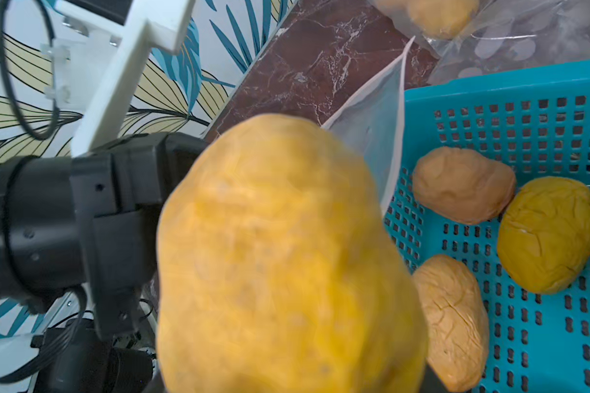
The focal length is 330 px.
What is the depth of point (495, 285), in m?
0.278
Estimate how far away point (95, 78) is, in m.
0.144
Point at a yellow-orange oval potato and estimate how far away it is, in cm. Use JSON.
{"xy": [284, 279], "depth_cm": 6.2}
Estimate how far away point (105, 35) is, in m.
0.142
